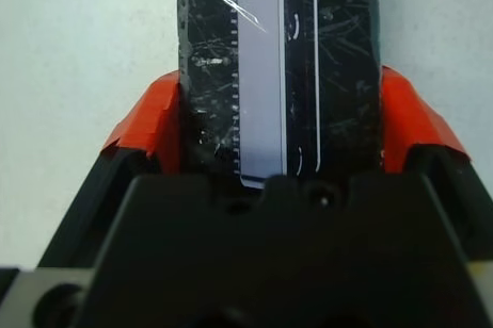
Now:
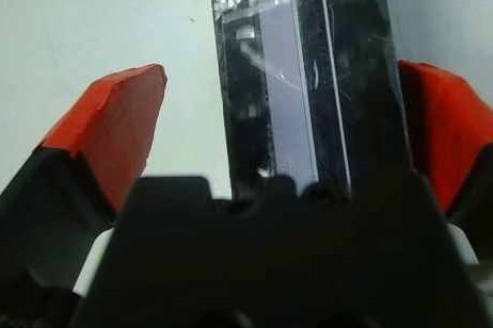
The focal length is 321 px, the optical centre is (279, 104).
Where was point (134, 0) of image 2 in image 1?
[62, 31]
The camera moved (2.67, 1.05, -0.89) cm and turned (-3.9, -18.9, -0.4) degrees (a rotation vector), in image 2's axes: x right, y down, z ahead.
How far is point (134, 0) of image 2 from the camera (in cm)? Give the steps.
Same point in image 1: (62, 31)
Lens distortion: small
Without the rotation = (62, 31) rotated by (3.9, 18.9, 0.4) degrees = (190, 19)
Disparity in x = 190 − 134 = 56 px
Pixels from centre = 190 − 279 = -89 px
Depth = (focal length × move right − pixels from centre × move ahead) ÷ disparity = (321 × 2.67 − (-89) × (-0.89)) ÷ 56 = (857.07 − 79.21) ÷ 56 = 777.86 ÷ 56 = 13.9 cm
